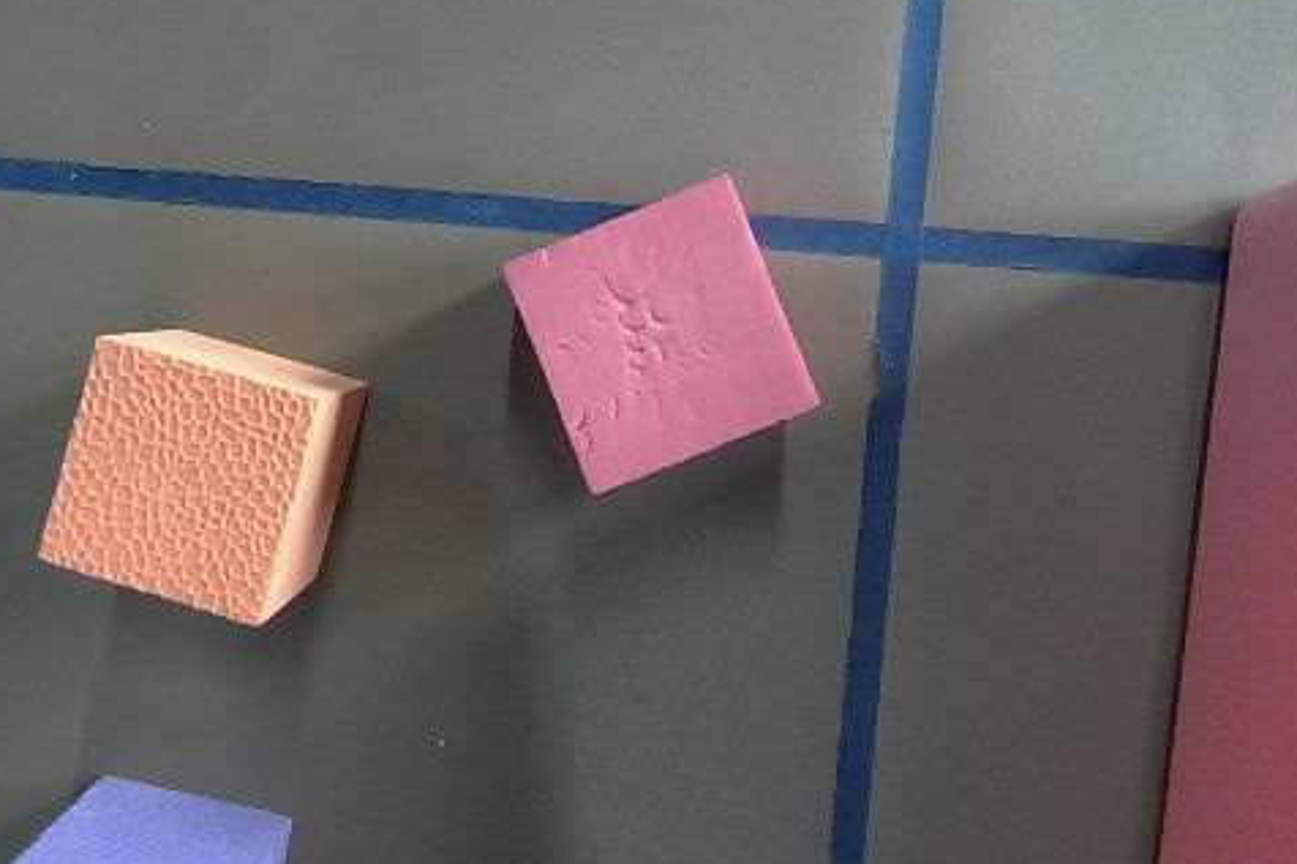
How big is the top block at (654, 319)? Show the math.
Real size ~ 6.0 cm
Opposite edges: (615, 220), (707, 450)
Size in pixels = sqrt((707 - 615)**2 + (450 - 220)**2) = 248 px
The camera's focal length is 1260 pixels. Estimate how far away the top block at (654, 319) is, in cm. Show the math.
Depth = focal length * real size / size in pixels = 1260 * 6.0 / 248 = 30.5 cm
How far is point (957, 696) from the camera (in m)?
0.357
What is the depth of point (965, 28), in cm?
35.5
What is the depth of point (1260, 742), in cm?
29.8
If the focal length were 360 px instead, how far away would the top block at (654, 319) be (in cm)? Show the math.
Depth = focal length * real size / size in pixels = 360 * 6.0 / 248 = 8.7 cm
